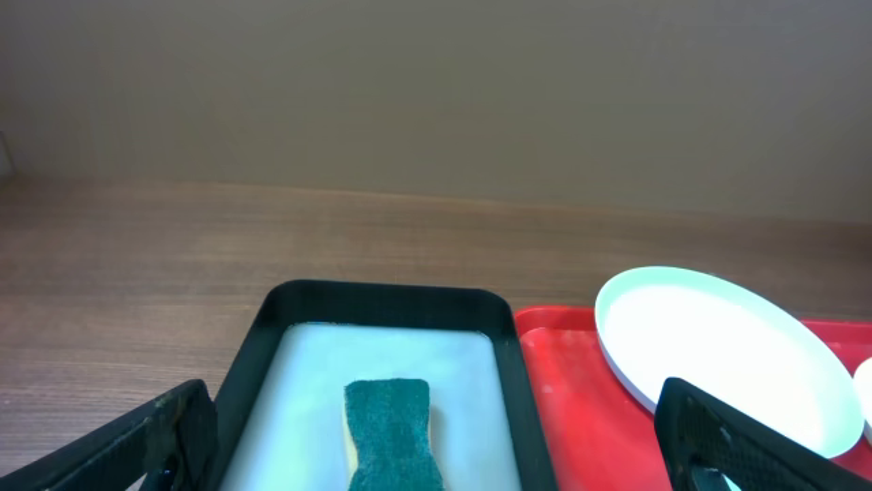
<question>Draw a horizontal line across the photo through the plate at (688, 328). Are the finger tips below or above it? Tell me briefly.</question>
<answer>In the photo, the finger tips are below the plate at (688, 328).</answer>
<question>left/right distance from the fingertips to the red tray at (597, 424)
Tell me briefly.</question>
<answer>10.9 cm right.</answer>
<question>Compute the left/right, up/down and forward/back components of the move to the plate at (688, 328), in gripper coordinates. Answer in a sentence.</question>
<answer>Move the gripper 21.9 cm right, 15.9 cm down and 24.2 cm forward.</answer>
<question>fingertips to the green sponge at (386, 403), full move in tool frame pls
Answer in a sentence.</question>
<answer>It's 2.9 cm left, 12.7 cm down and 12.5 cm forward in the gripper's frame.</answer>
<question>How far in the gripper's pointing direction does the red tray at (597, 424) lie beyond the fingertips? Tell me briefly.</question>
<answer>Around 14.4 cm forward.</answer>
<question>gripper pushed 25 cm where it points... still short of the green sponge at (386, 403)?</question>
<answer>no</answer>
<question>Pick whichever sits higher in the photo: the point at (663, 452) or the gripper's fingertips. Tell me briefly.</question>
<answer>In the photo, the gripper's fingertips appear higher than the point at (663, 452).</answer>
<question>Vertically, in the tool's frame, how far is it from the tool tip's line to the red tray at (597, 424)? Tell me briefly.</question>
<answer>Approximately 16.7 cm down.</answer>
